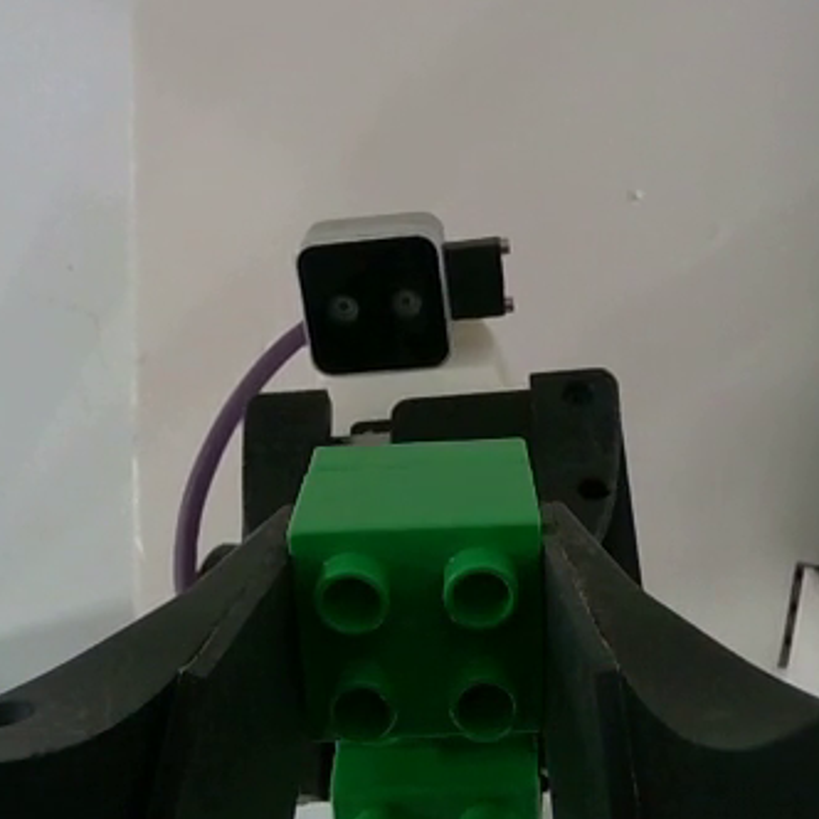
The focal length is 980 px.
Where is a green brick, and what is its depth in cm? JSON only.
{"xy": [413, 536], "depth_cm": 12.0}
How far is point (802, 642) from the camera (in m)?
0.736
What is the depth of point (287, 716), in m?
0.114
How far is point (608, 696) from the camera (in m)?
0.077
